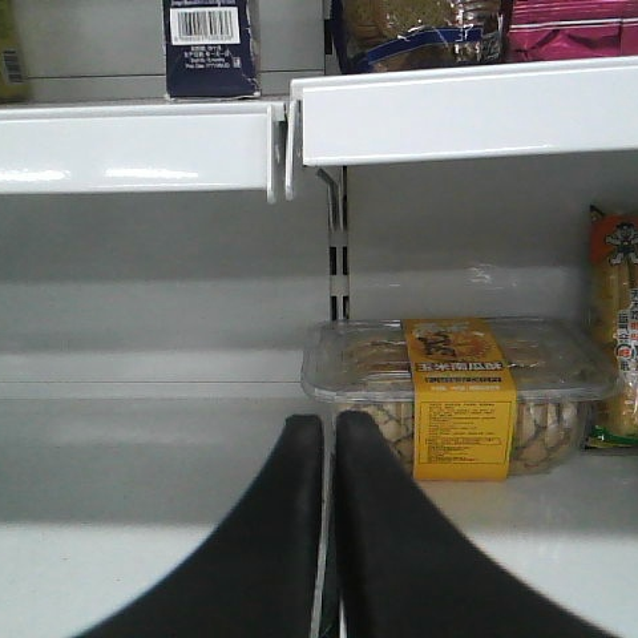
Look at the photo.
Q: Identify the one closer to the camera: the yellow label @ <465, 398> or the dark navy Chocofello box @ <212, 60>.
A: The dark navy Chocofello box
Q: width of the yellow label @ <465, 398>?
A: 74 mm
